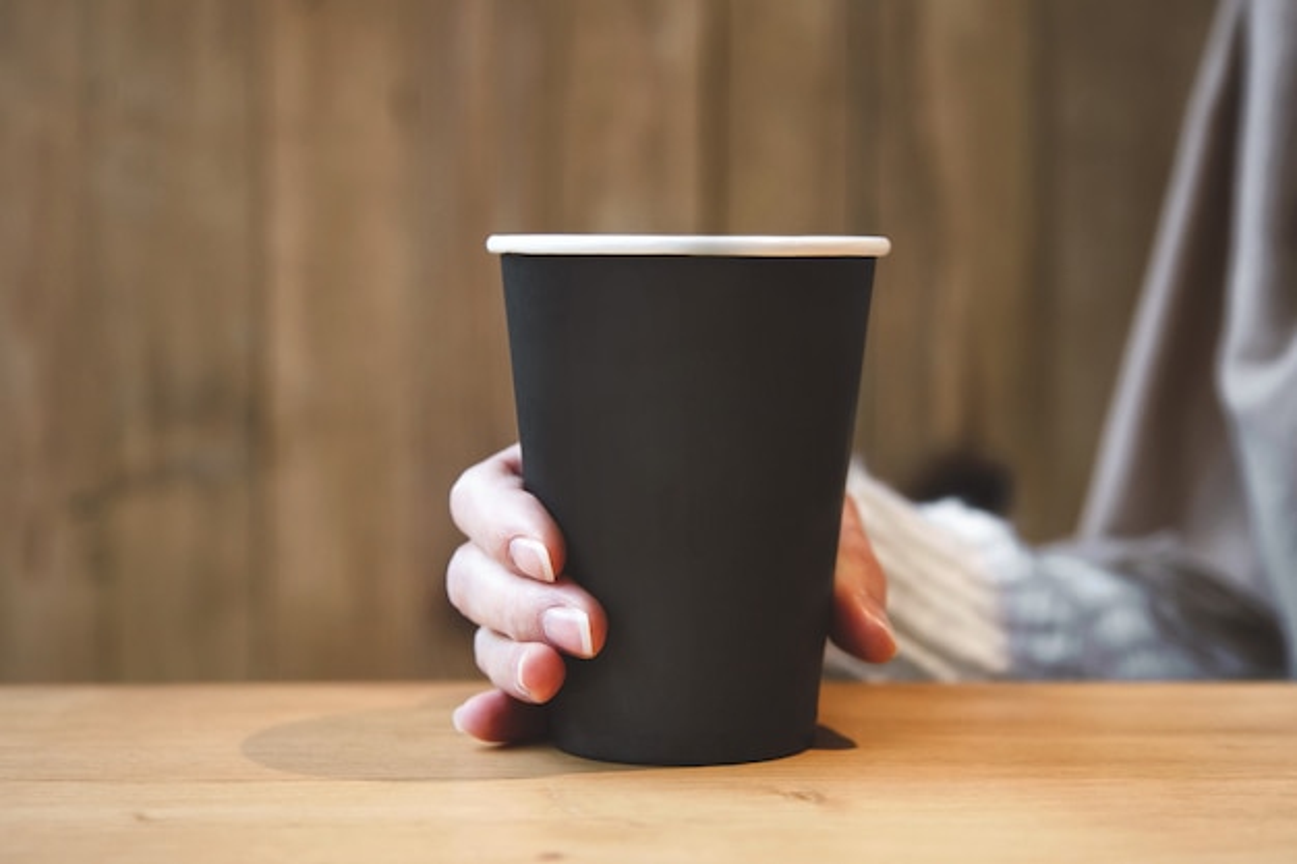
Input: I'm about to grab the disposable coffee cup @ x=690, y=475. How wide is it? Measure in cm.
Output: 7.3
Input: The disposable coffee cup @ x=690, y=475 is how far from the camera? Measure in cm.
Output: 56.4
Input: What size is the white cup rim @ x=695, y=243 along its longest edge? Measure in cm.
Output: 8.9
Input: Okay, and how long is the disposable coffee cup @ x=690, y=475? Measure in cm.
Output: 11.9
